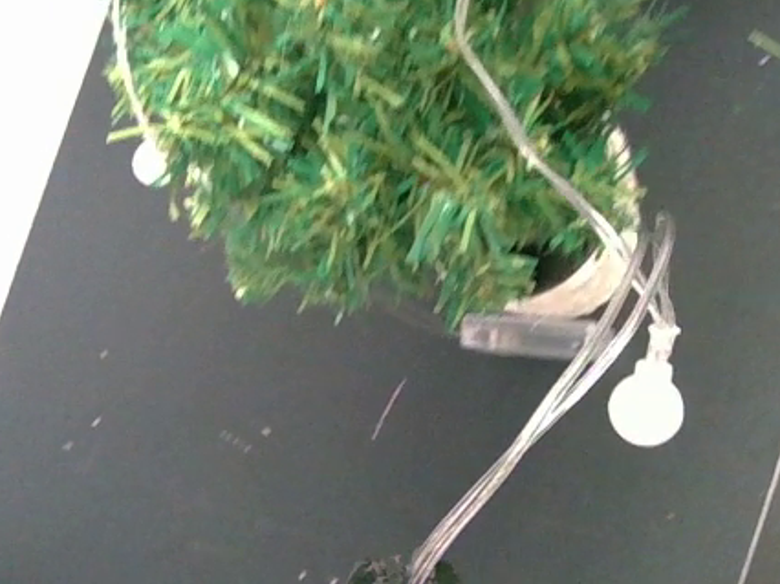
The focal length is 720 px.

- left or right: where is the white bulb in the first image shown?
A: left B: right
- B
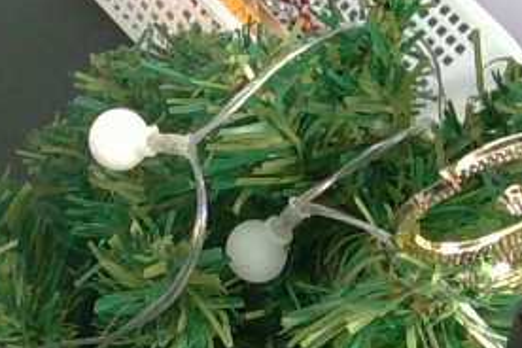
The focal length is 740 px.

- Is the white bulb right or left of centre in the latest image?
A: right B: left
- B
